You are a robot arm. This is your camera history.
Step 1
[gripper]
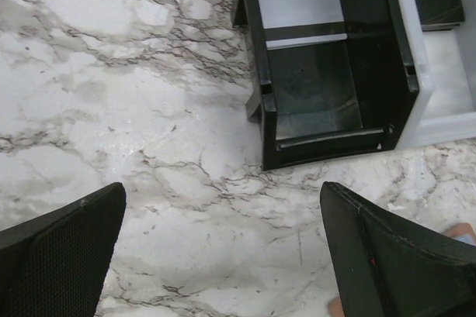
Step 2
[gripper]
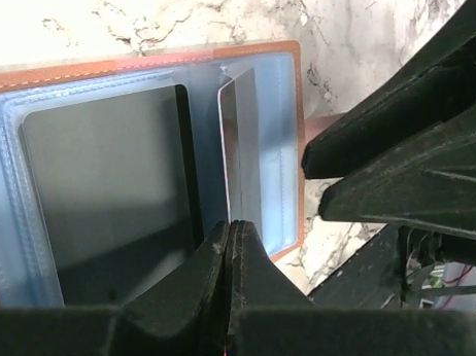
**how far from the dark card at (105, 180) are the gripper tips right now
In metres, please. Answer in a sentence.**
Distance from the claw tips to the dark card at (105, 180) is estimated at 0.043 m.

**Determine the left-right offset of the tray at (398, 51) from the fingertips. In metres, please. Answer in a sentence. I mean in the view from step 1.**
The TCP must translate sideways to align with the tray at (398, 51), by 0.129 m to the right.

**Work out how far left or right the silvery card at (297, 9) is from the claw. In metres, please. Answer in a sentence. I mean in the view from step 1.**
For the fingers to line up with the silvery card at (297, 9), the hand should shift 0.065 m to the right.

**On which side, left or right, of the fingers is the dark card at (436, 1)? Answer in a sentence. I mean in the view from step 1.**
To line up with the dark card at (436, 1), the gripper must shift right.

